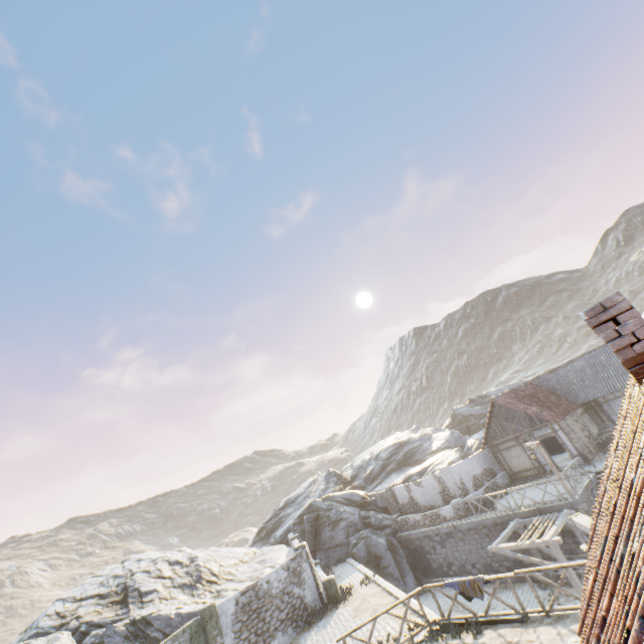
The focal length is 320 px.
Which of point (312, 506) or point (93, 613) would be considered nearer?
point (93, 613)

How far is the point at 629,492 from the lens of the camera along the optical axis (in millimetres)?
3082

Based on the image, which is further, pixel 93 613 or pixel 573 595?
pixel 93 613

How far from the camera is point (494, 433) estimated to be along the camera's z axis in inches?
982

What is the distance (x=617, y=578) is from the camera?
2666mm

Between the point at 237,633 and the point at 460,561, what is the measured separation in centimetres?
1468

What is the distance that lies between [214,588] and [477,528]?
56.1 ft

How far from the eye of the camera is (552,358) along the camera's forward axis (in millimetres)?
76812

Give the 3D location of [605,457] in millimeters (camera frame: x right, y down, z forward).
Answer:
(18171, 8682, 20656)

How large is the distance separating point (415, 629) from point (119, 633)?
13.2 m

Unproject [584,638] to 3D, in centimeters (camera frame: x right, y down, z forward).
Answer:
(276, 333, 339)

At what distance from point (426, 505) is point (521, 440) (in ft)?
28.4

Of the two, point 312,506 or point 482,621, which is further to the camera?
point 312,506

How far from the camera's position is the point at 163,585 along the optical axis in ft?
66.3

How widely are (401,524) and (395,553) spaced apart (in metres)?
2.00

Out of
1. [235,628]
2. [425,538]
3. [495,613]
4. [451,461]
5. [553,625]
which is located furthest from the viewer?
[451,461]

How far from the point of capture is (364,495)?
98.4 feet

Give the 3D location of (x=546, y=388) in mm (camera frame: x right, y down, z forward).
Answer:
(19229, 5721, 27531)

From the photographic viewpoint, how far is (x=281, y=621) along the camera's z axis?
15.7 m

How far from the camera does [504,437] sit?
24.4 meters

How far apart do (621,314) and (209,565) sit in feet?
91.0

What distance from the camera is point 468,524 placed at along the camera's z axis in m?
20.8

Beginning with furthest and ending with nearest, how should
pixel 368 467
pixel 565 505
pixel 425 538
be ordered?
pixel 368 467, pixel 425 538, pixel 565 505
